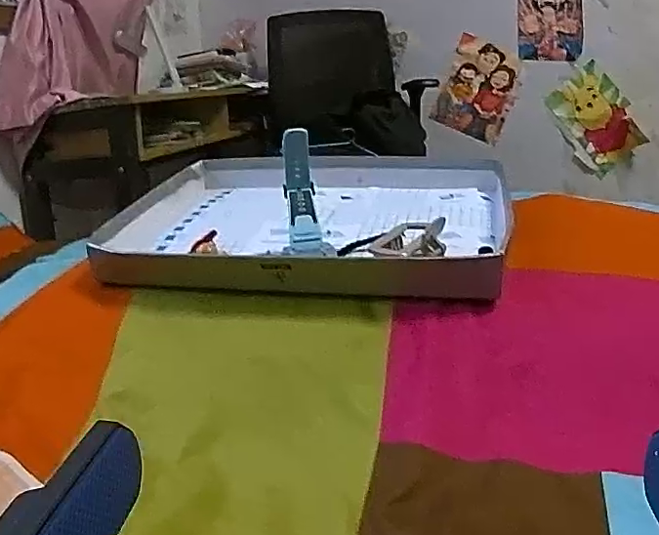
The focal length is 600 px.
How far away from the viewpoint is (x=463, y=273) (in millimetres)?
405

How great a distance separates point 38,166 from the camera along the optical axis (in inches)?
52.65

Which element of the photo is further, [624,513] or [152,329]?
[152,329]

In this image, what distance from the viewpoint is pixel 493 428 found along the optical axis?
0.354m

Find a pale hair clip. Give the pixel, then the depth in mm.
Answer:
(405, 237), 450 mm

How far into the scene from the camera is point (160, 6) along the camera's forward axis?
2.020 metres

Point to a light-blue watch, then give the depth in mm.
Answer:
(302, 199), 455 mm

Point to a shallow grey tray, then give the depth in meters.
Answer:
(302, 276), 0.434 meters

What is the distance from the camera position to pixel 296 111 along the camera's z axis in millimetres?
1954

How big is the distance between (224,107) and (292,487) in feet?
5.166

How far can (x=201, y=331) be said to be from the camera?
445mm

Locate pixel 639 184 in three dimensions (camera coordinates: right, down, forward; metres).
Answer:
(1.183, -0.319, 2.065)

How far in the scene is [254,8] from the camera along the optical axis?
224.8 centimetres

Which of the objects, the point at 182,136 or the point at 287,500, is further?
the point at 182,136

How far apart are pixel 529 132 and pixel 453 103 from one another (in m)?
0.308

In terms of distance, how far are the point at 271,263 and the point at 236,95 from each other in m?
1.502

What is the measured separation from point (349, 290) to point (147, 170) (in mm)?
1067

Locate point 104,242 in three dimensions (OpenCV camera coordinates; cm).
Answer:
(-20.6, -2.2, 52.3)

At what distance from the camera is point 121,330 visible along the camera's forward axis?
0.459m

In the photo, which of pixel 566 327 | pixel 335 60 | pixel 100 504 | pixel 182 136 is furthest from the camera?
pixel 335 60
